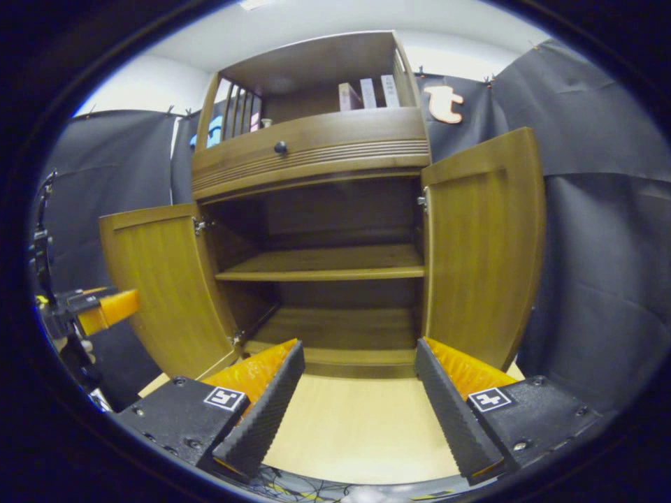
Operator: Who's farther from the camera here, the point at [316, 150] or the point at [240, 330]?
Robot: The point at [240, 330] is more distant.
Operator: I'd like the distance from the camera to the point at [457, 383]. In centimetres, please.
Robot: Looks like 7.8 cm.
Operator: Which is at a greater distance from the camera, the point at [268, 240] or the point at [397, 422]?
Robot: The point at [268, 240] lies farther out.
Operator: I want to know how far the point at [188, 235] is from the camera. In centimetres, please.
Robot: 43.3 cm, roughly.
